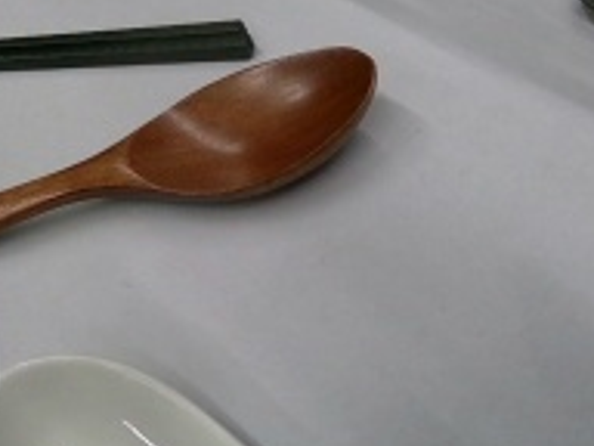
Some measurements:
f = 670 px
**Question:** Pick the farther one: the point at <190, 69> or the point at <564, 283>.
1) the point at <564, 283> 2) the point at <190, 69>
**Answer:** 2

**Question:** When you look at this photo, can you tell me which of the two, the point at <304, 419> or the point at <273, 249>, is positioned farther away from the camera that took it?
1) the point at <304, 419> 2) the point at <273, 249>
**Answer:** 2

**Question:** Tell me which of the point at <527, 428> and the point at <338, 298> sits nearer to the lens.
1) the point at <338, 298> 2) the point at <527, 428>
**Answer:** 2

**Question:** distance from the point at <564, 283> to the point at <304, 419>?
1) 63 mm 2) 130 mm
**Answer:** 1

